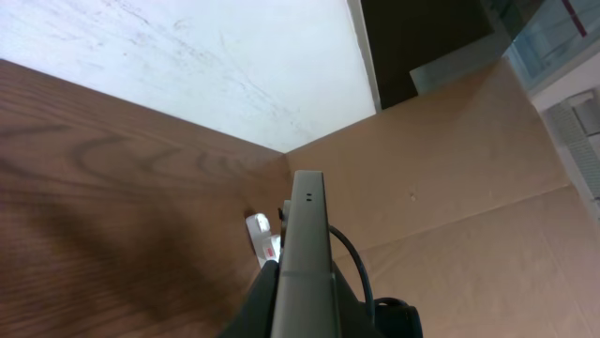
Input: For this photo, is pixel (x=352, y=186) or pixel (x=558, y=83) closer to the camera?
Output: Pixel (x=352, y=186)
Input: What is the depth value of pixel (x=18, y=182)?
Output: 11.3 in
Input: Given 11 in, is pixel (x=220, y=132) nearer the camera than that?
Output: No
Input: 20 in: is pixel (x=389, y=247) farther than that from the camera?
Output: Yes
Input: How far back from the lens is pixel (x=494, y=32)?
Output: 36.9 in
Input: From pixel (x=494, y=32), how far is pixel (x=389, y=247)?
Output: 29.4 in
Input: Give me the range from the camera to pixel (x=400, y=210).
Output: 38.2 in
